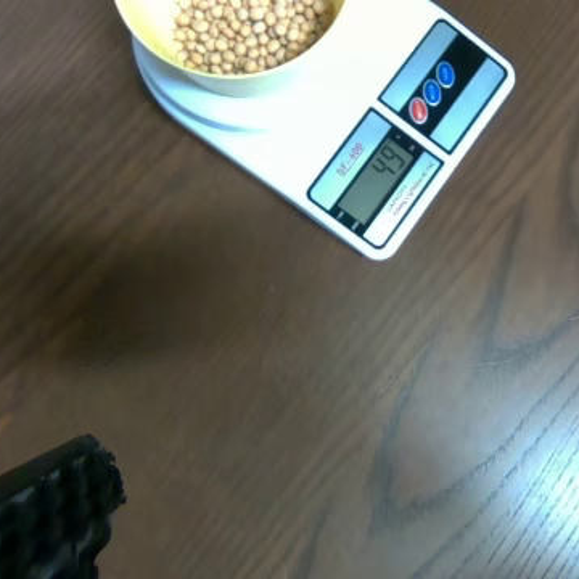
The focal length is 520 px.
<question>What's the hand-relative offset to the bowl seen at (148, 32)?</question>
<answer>109mm left, 73mm up, 220mm forward.</answer>
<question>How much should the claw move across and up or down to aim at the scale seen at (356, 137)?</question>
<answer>6mm left, 17mm up.</answer>
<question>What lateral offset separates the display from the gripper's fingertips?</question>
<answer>15mm right.</answer>
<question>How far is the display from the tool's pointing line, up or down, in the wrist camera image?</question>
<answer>4mm up.</answer>
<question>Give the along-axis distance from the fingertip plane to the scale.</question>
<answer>247mm.</answer>
